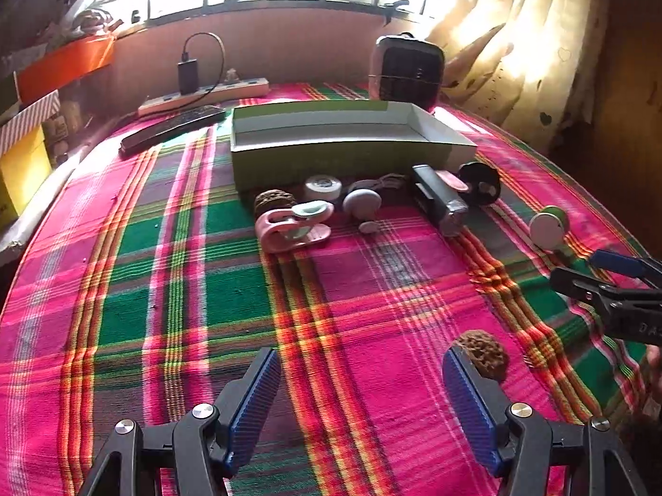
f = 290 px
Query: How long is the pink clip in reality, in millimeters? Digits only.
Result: 43
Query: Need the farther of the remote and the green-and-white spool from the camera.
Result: remote
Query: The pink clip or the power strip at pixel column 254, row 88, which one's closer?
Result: pink clip
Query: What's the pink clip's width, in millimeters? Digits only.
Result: 26
